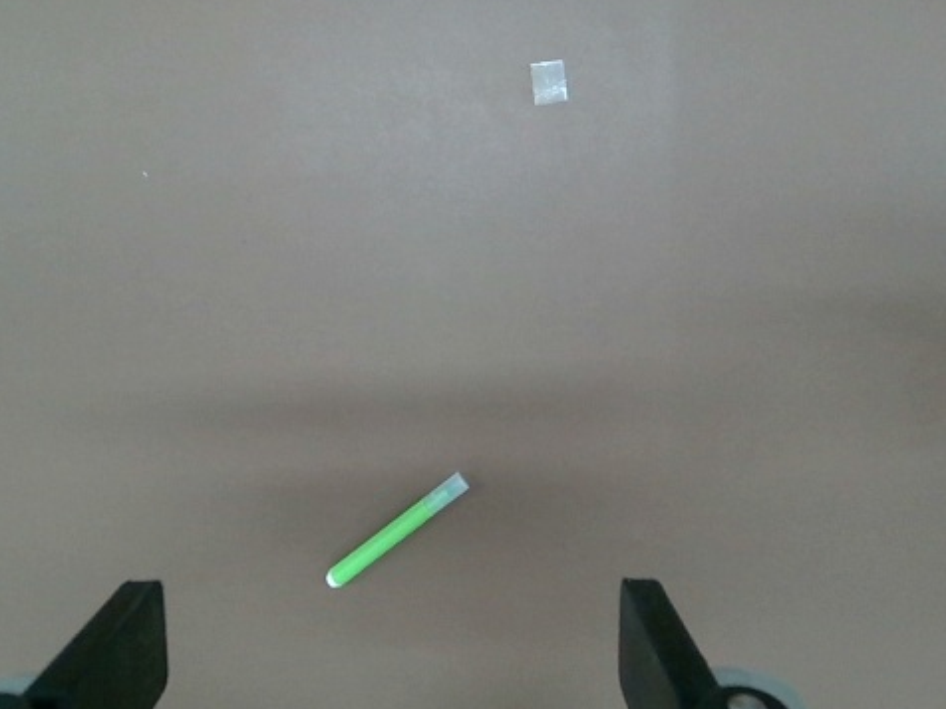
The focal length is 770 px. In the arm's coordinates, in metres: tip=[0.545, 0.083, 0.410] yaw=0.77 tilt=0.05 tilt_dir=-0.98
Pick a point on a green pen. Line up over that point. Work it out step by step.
Green pen: at (418, 515)
Where the gripper would land: (434, 313)
Offset right in the image ≈ -0.015 m
Offset up in the image ≈ -0.154 m
Image right, in the arm's axes = (cos(yaw), sin(yaw)) = (cos(0.77), sin(0.77)) = (0.718, 0.696)
Image up, in the arm's axes = (-sin(yaw), cos(yaw)) = (-0.696, 0.718)
Move = offset right × image right + offset up × image up = -0.015 × (0.718, 0.696) + (-0.154) × (-0.696, 0.718) = (0.096, -0.121) m
Target = tip + move = (0.545, 0.083) + (0.096, -0.121) = (0.641, -0.038) m
Length of the move = √(0.096² + (-0.121)²) = 0.154 m
Lined up before the move (within 0.02 m)? 0.154 ≥ 0.02, so no
